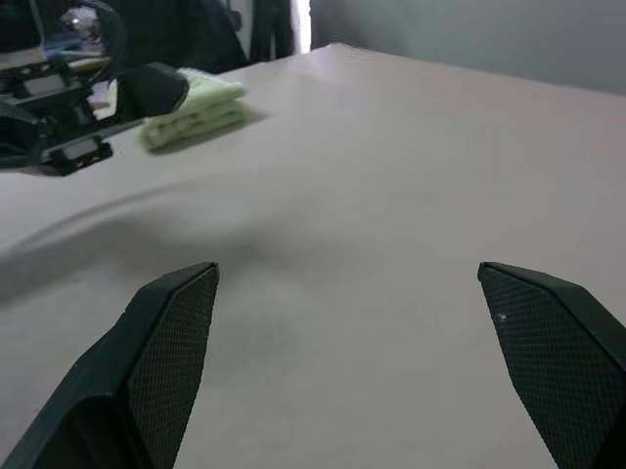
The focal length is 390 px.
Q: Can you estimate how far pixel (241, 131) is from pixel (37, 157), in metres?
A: It's about 0.276 metres.
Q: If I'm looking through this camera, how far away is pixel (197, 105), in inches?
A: Roughly 18.3 inches from the viewpoint.
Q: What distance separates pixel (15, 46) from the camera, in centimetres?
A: Somewhere near 20.1 centimetres.
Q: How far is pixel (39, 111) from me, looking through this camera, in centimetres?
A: Looks like 22.5 centimetres.
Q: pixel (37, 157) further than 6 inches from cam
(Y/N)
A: Y
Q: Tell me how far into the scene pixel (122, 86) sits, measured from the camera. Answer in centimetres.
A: It's 26.1 centimetres away.
